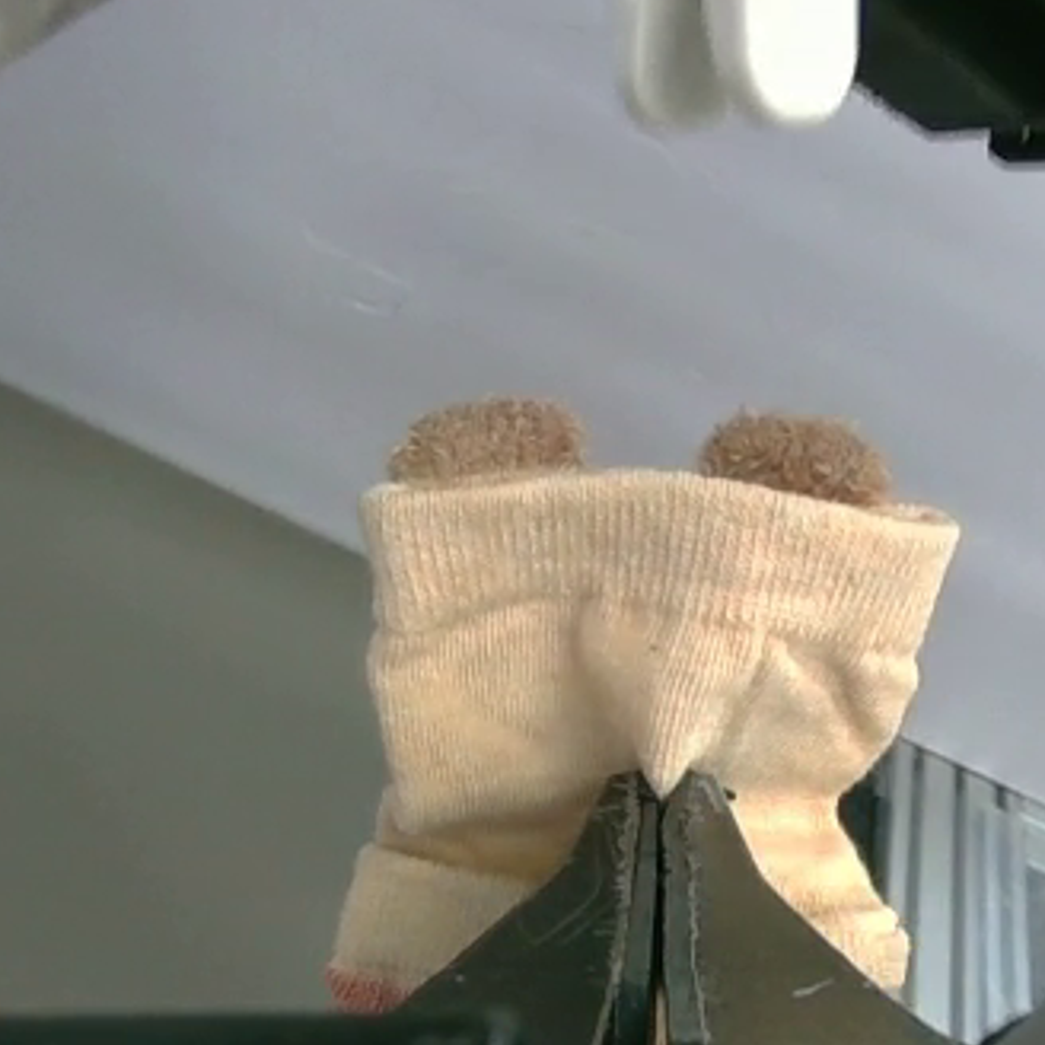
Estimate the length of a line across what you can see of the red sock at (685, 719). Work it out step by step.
Physical size ≈ 6.1 cm
Opposite edges: (378, 697), (889, 735)
Apparent size = √((889 − 378)² + (735 − 697)²) = 512 px
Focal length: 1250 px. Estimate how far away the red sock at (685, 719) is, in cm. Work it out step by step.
Depth = focal length × physical size ÷ apparent size = 1250 × 6.1 ÷ 512 = 14.9 cm
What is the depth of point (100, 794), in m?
0.536
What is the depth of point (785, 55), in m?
0.096
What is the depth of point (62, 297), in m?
0.703
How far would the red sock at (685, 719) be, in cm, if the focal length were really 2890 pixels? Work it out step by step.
Depth = focal length × physical size ÷ apparent size = 2890 × 6.1 ÷ 512 = 34.4 cm
